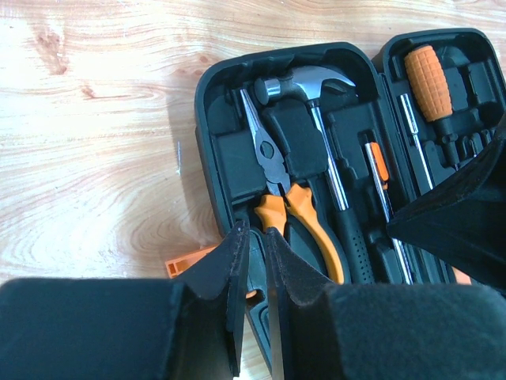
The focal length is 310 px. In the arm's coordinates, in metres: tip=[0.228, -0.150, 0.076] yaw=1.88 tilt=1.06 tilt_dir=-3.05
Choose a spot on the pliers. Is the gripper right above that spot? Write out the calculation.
Pliers: pixel (294, 198)
Where the gripper would land: (221, 232)
Offset right in the image ≈ 0.041 m
Offset up in the image ≈ 0.024 m
Image right, in the arm's axes = (cos(yaw), sin(yaw)) = (cos(1.88), sin(1.88)) = (-0.304, 0.953)
Image up, in the arm's axes = (-sin(yaw), cos(yaw)) = (-0.953, -0.304)
Move = offset right × image right + offset up × image up = 0.041 × (-0.304, 0.953) + 0.024 × (-0.953, -0.304) = (-0.035, 0.032) m
New position = tip + move = (0.228, -0.150) + (-0.035, 0.032) = (0.193, -0.118) m
Distance to move = √((-0.035)² + 0.032²) = 0.047 m
Lined up (within 0.02 m)? 0.047 ≥ 0.02, so no
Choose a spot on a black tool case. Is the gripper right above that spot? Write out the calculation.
Black tool case: pixel (364, 114)
Where the gripper would land: (221, 232)
Offset right in the image ≈ 0.097 m
Offset up in the image ≈ 0.090 m
Image right, in the arm's axes = (cos(yaw), sin(yaw)) = (cos(1.88), sin(1.88)) = (-0.304, 0.953)
Image up, in the arm's axes = (-sin(yaw), cos(yaw)) = (-0.953, -0.304)
Move = offset right × image right + offset up × image up = 0.097 × (-0.304, 0.953) + 0.090 × (-0.953, -0.304) = (-0.115, 0.065) m
New position = tip + move = (0.228, -0.150) + (-0.115, 0.065) = (0.113, -0.085) m
Distance to move = √((-0.115)² + 0.065²) = 0.132 m
Lined up (within 0.02 m)? 0.132 ≥ 0.02, so no
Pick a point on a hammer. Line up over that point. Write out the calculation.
Hammer: pixel (303, 83)
Where the gripper would land: (221, 232)
Offset right in the image ≈ 0.046 m
Offset up in the image ≈ 0.104 m
Image right, in the arm's axes = (cos(yaw), sin(yaw)) = (cos(1.88), sin(1.88)) = (-0.304, 0.953)
Image up, in the arm's axes = (-sin(yaw), cos(yaw)) = (-0.953, -0.304)
Move = offset right × image right + offset up × image up = 0.046 × (-0.304, 0.953) + 0.104 × (-0.953, -0.304) = (-0.113, 0.012) m
New position = tip + move = (0.228, -0.150) + (-0.113, 0.012) = (0.115, -0.138) m
Distance to move = √((-0.113)² + 0.012²) = 0.114 m
Lined up already (within 0.02 m)? 0.114 ≥ 0.02, so no
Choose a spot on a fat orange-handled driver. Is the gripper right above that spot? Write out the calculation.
Fat orange-handled driver: pixel (425, 74)
Where the gripper would land: (221, 232)
Offset right in the image ≈ 0.162 m
Offset up in the image ≈ 0.136 m
Image right, in the arm's axes = (cos(yaw), sin(yaw)) = (cos(1.88), sin(1.88)) = (-0.304, 0.953)
Image up, in the arm's axes = (-sin(yaw), cos(yaw)) = (-0.953, -0.304)
Move = offset right × image right + offset up × image up = 0.162 × (-0.304, 0.953) + 0.136 × (-0.953, -0.304) = (-0.179, 0.113) m
New position = tip + move = (0.228, -0.150) + (-0.179, 0.113) = (0.049, -0.037) m
Distance to move = √((-0.179)² + 0.113²) = 0.212 m
Lined up (within 0.02 m)? 0.212 ≥ 0.02, so no
